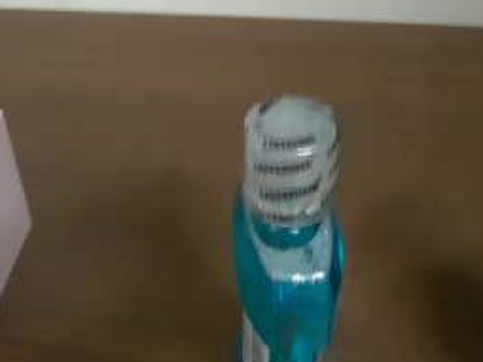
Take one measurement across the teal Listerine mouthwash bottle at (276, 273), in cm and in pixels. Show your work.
Actual size: about 3.6 cm
Edges: (237, 273), (341, 273)
Apparent size = 341 - 237 = 104 px
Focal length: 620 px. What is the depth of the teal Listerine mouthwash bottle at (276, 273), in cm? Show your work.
Distance from the camera = focal length * actual size / apparent size = 620 * 3.6 / 104 = 21.5 cm
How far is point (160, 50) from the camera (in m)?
0.59
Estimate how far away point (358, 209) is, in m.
0.41
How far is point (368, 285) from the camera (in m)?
0.36
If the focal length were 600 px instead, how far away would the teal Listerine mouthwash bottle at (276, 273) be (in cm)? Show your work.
Distance from the camera = focal length * actual size / apparent size = 600 * 3.6 / 104 = 20.8 cm
